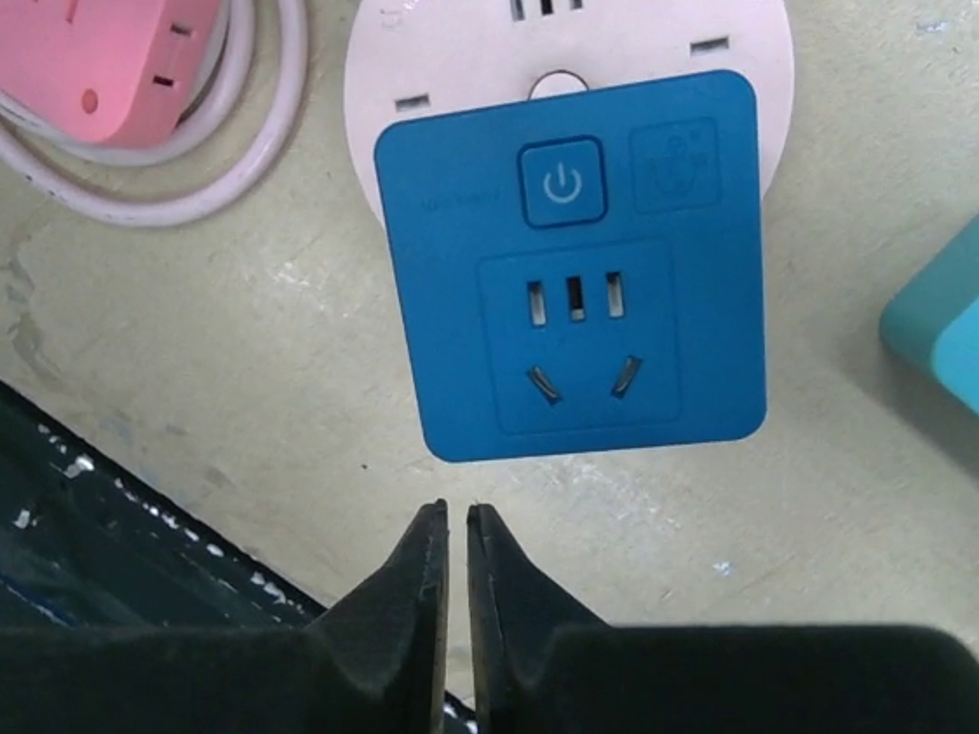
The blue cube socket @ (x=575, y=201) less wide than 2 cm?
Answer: nope
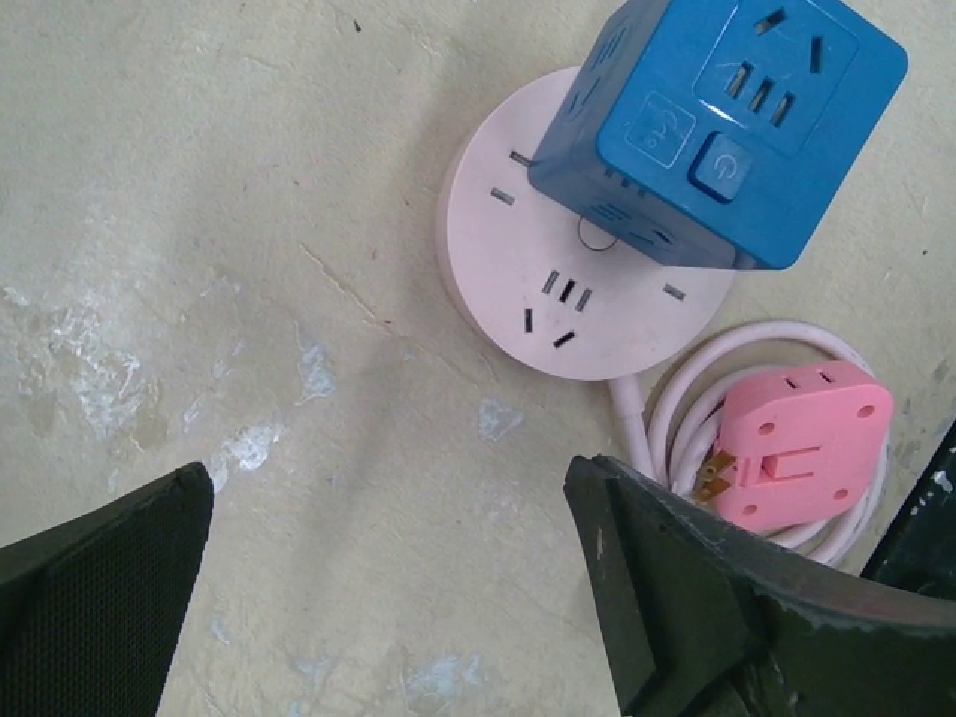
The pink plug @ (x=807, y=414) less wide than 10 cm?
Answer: yep
